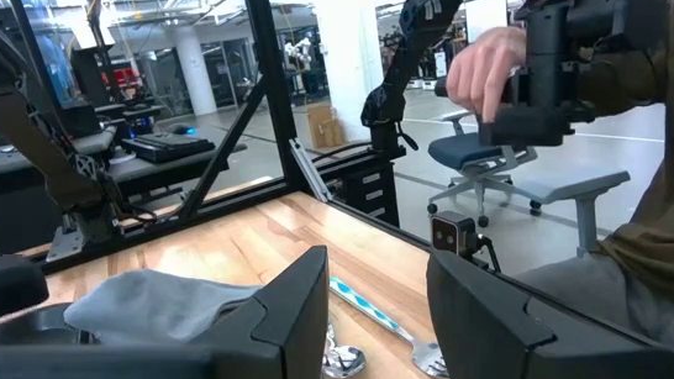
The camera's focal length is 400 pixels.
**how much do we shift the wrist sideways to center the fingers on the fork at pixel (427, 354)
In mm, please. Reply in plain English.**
61mm right, roughly.

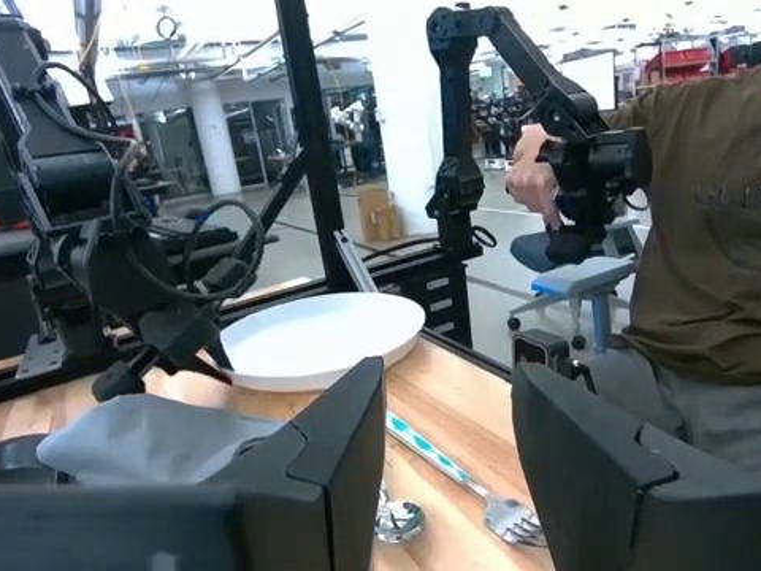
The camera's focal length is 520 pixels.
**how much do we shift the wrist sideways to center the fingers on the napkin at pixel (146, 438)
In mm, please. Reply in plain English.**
212mm left, roughly.

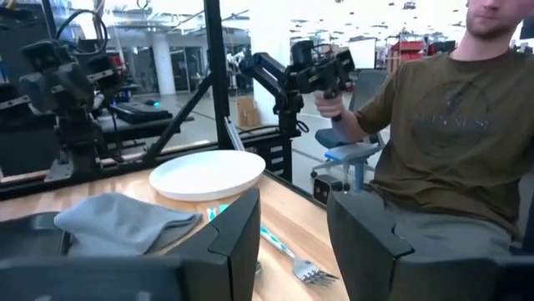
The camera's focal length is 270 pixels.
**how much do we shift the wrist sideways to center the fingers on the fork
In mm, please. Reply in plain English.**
38mm right, roughly.

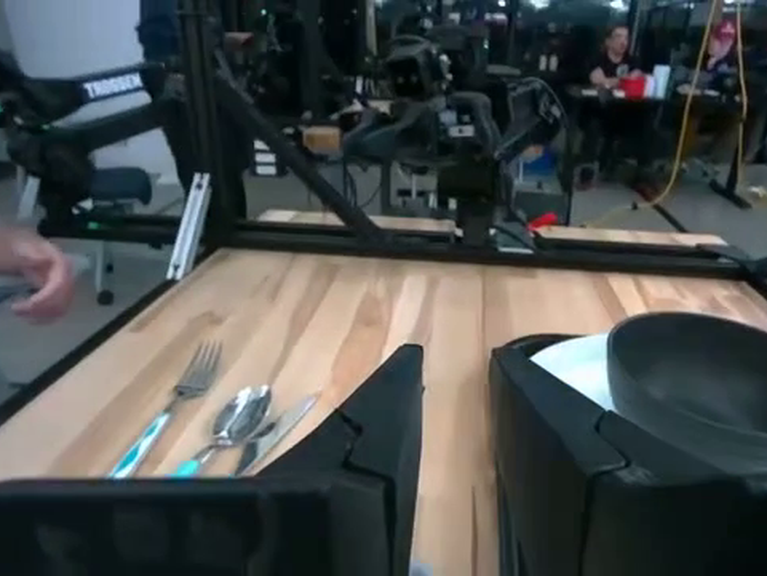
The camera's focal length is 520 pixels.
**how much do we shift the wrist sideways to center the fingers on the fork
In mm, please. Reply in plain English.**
208mm left, roughly.

